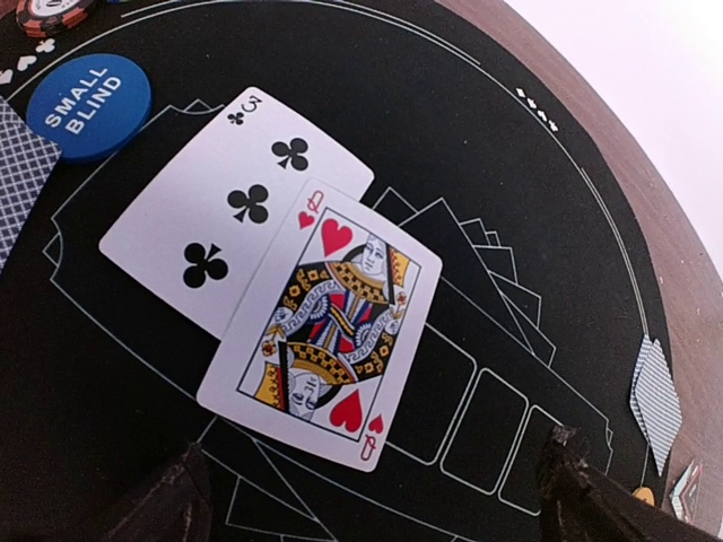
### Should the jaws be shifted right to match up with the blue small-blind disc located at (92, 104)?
No

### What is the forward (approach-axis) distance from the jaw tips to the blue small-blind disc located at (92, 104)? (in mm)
About 53mm

